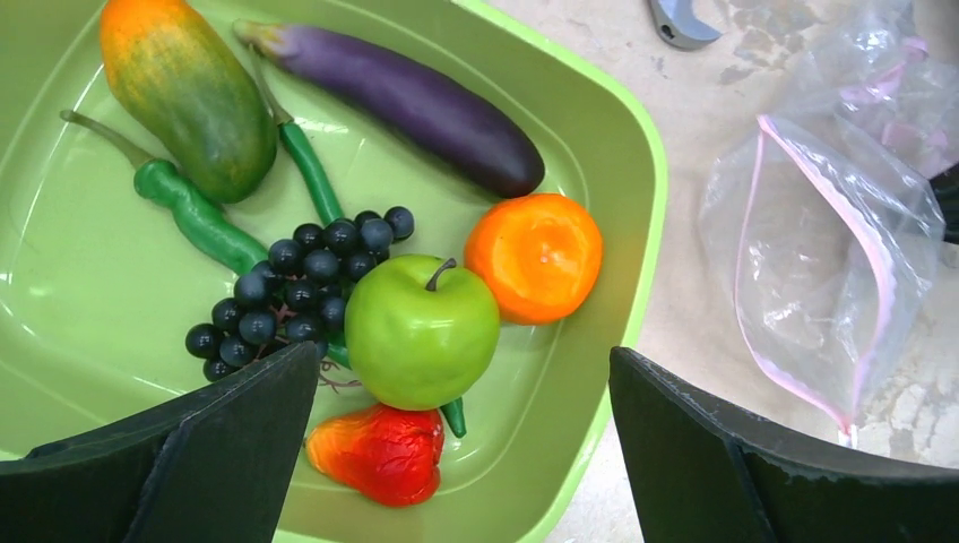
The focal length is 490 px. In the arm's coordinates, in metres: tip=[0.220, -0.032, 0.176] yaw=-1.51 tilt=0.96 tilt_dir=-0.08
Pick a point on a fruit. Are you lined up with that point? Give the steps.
Fruit: pixel (421, 327)
Where the gripper would land, going straight down: (434, 344)
Offset right in the image ≈ -0.007 m
Offset up in the image ≈ 0.008 m
Image right, in the arm's axes = (cos(yaw), sin(yaw)) = (cos(-1.51), sin(-1.51)) = (0.061, -0.998)
Image up, in the arm's axes = (-sin(yaw), cos(yaw)) = (0.998, 0.061)
Move = offset right * image right + offset up * image up = -0.007 * (0.061, -0.998) + 0.008 * (0.998, 0.061) = (0.008, 0.007) m
Goal = tip + move = (0.220, -0.032) + (0.008, 0.007) = (0.228, -0.025) m
Length of the move = sqrt(0.008^2 + 0.007^2) = 0.011 m
Lined up (within 0.02 m)? 0.011 < 0.02, so yes
